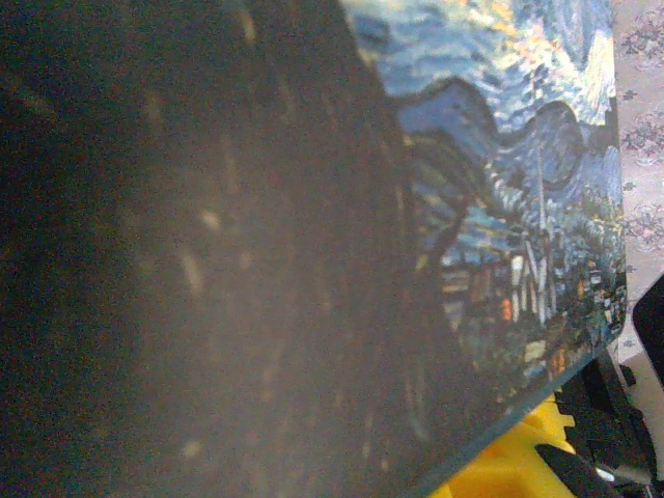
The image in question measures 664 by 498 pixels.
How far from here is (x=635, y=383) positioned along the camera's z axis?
5.17 inches

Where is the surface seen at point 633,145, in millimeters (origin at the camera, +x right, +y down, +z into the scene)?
(366, -125, 486)

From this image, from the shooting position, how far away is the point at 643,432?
11.9 cm

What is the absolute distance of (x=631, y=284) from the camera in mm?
523

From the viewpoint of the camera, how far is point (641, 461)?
0.381ft

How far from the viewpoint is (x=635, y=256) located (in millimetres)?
513

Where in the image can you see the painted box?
(498, 156)

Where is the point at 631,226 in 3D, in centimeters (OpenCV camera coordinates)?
(38.0, -2.8, 50.7)

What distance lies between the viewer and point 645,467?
0.116m

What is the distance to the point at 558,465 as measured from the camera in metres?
0.057

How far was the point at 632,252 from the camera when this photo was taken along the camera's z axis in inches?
20.24
